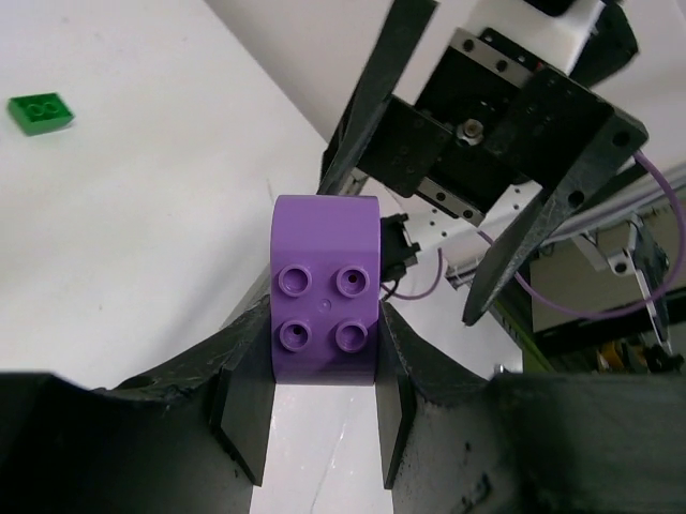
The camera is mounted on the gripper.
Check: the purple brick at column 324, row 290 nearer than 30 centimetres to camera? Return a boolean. True
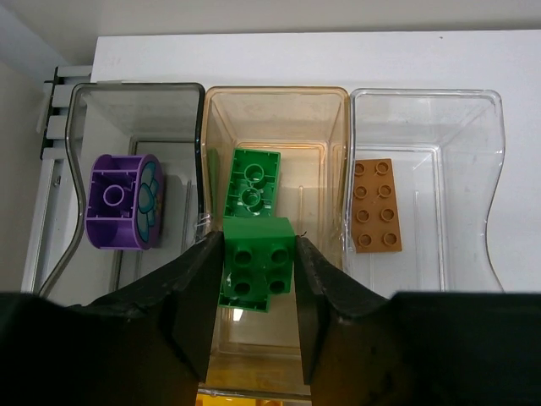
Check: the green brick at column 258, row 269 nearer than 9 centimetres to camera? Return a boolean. False
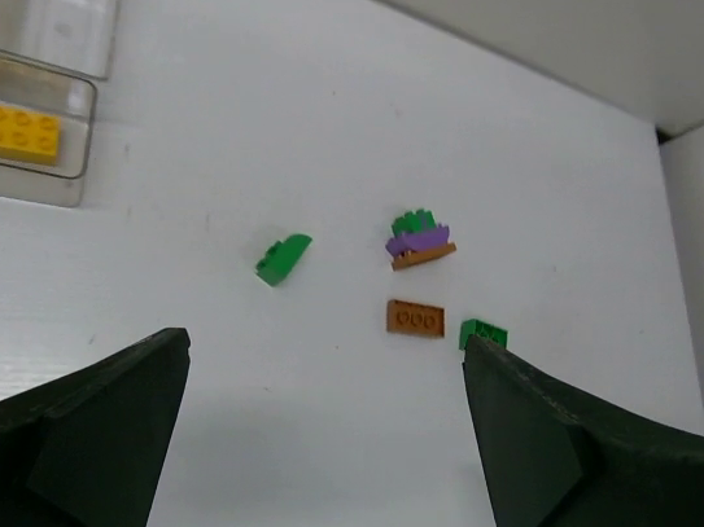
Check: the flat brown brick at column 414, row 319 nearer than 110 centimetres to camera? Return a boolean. True
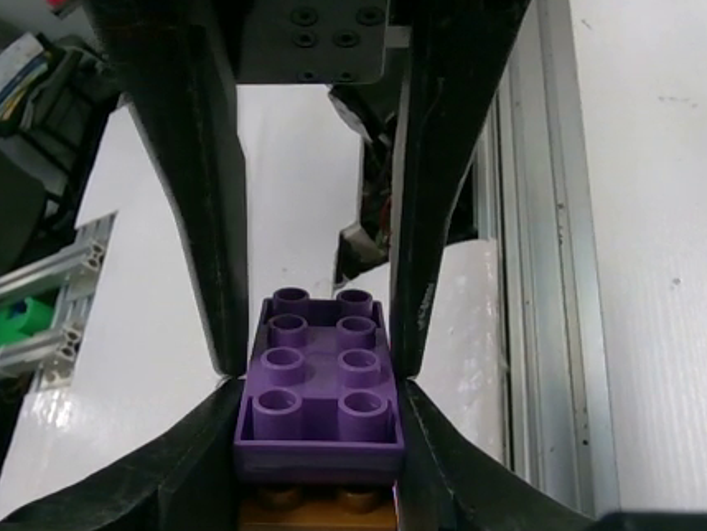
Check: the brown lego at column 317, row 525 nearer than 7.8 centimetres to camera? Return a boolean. False
